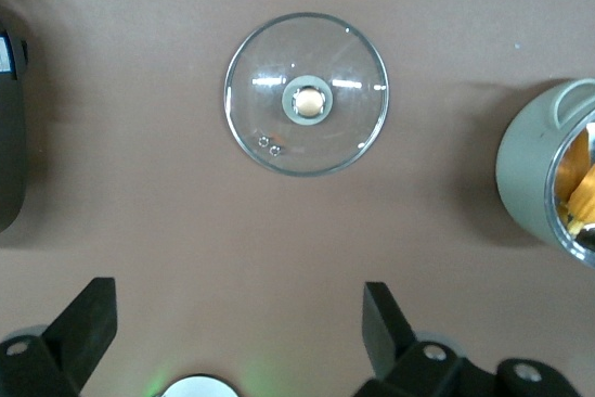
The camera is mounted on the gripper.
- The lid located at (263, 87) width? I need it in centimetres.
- 24.1cm
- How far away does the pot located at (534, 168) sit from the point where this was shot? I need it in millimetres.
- 528mm
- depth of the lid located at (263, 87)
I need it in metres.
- 0.619m
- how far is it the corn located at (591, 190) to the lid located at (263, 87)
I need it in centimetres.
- 47.1cm
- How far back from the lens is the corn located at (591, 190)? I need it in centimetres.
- 56.4cm
